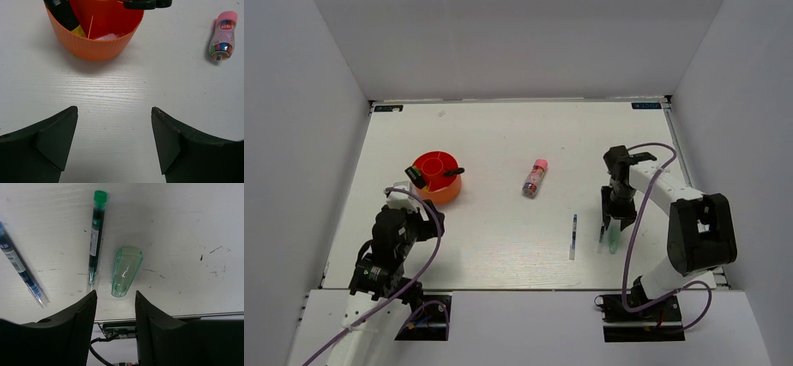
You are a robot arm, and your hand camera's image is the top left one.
**Question:** 9.7 inches forward along the gripper axis — would that still leave it short of the cup at (95, 41)? Reply YES or NO.
**Answer:** NO

**Question:** From the wrist camera, does the black highlighter at (65, 15) show up left or right of the gripper?
**Answer:** left

**Question:** How far do the fingertips need to slide left or right to match up with the cup at (95, 41)? Don't use digits.
**Answer:** one inch to the left

